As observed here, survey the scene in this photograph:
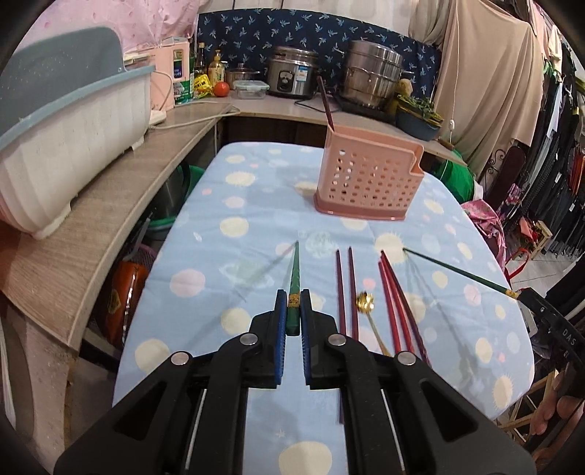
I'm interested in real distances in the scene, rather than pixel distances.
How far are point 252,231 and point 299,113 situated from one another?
590 millimetres

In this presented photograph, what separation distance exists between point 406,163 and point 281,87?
80.9 centimetres

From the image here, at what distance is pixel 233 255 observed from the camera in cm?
30.0

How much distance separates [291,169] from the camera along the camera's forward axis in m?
0.485

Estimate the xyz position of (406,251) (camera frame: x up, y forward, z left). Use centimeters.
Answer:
(-2.5, 34.4, -19.0)

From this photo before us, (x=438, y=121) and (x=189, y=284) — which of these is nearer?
(x=189, y=284)

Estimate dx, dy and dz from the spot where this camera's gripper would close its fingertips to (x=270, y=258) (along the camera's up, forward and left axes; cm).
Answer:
(0.5, 17.4, 3.1)

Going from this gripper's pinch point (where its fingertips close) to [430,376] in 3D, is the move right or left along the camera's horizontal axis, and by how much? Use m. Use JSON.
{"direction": "right", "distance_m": 0.045}

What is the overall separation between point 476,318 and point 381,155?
30.9 centimetres

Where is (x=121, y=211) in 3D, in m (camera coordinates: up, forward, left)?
(0.034, 0.239, 0.233)

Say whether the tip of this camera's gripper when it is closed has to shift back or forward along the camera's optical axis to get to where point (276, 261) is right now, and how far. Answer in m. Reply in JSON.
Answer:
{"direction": "forward", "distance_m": 0.173}

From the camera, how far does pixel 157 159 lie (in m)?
0.342

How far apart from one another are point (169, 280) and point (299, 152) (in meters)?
0.448

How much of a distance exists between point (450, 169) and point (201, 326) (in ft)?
4.065

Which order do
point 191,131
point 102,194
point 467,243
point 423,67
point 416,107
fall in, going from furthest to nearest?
point 423,67 → point 416,107 → point 191,131 → point 467,243 → point 102,194

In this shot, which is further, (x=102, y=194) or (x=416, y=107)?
(x=416, y=107)

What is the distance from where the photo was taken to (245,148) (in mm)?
545

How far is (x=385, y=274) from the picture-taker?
12.12 inches

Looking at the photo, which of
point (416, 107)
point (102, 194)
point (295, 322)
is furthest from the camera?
point (416, 107)

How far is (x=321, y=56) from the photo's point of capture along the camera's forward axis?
3.113 ft

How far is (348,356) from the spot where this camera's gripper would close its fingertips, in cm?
6.6

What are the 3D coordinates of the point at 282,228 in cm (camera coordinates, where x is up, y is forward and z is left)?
(1.3, 34.8, 1.7)

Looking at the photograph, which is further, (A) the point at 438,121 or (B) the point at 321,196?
(A) the point at 438,121

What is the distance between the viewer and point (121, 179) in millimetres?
288

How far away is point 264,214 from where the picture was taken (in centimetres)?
36.6

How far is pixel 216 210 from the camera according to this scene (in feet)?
1.179

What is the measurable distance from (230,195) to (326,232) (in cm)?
18.3
